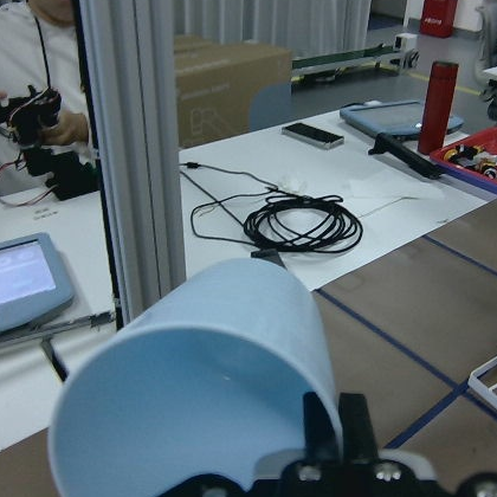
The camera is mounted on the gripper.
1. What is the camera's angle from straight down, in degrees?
57
